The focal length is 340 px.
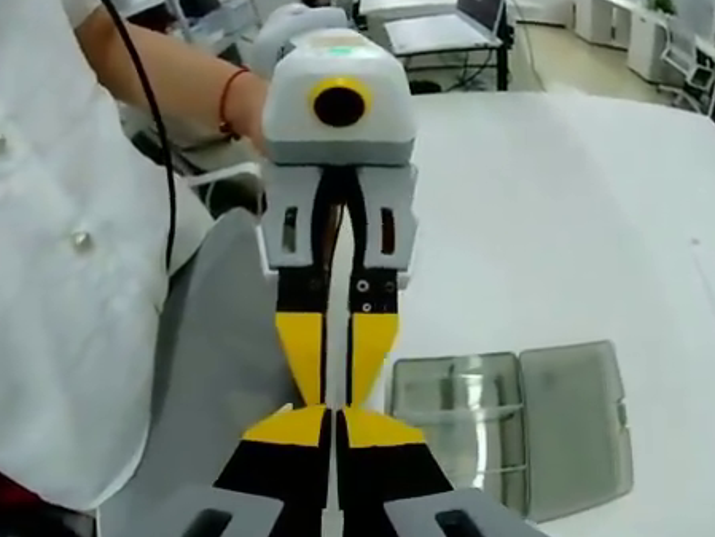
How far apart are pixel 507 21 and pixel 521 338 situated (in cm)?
84.4

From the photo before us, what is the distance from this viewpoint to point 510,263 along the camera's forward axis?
39.0cm

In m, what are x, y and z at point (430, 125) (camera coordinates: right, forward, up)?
(0.147, 0.608, 0.279)

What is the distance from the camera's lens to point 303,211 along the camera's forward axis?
0.539 feet

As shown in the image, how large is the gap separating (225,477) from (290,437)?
0.03m

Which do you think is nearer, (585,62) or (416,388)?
(416,388)

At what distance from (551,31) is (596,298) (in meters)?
4.91

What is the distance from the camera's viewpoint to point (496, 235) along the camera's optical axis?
420 millimetres

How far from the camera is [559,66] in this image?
7.762ft

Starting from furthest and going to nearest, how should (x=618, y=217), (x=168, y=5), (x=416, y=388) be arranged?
(x=168, y=5) > (x=618, y=217) > (x=416, y=388)

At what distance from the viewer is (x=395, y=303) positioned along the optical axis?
0.495 ft

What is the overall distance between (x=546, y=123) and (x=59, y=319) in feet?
2.53

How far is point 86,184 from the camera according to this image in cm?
16.0

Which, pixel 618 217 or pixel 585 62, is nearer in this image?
pixel 618 217

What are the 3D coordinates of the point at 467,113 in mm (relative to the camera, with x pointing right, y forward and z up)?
(231, 617, 315)

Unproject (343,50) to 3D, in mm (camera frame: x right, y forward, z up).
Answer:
(-5, 121, 92)

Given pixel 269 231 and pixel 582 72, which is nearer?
pixel 269 231

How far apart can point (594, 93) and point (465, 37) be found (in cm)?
236.2

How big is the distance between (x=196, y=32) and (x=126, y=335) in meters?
2.49

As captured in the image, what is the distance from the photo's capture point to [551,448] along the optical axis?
0.23 metres

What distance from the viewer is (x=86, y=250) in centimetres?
15.7

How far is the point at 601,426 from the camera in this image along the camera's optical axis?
0.23m

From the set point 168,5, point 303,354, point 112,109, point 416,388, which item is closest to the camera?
point 303,354
